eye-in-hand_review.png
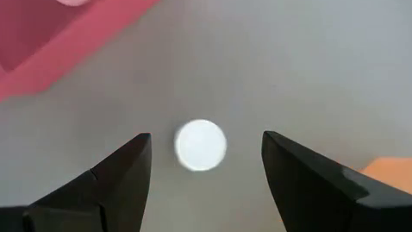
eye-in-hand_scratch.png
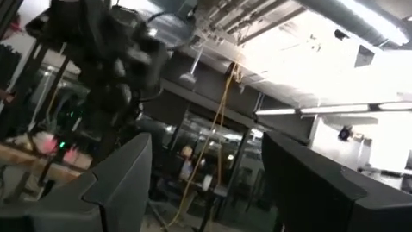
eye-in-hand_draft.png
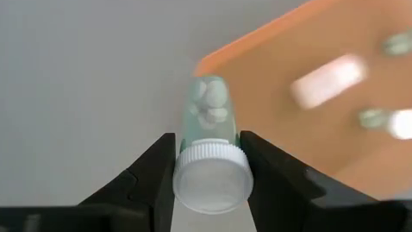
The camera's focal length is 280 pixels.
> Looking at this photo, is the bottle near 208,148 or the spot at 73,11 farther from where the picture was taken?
The spot at 73,11
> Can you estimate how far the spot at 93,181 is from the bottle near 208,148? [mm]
About 278 millimeters
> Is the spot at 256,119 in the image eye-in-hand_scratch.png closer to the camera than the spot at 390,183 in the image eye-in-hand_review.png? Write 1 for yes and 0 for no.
0
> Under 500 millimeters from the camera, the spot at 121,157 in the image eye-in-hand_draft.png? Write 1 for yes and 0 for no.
1
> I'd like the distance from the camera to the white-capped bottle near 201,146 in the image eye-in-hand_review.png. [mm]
About 205 millimeters
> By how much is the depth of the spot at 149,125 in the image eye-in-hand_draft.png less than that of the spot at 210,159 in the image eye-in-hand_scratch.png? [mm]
4407 millimeters
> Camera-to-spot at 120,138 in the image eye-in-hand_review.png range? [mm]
About 197 millimeters
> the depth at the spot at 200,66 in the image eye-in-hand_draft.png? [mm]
About 315 millimeters
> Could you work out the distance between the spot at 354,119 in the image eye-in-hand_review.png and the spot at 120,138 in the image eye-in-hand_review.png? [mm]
About 177 millimeters
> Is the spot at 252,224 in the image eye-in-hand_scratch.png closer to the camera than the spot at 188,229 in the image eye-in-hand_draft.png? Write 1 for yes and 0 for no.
0
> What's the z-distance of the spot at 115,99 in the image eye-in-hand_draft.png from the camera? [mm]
About 320 millimeters
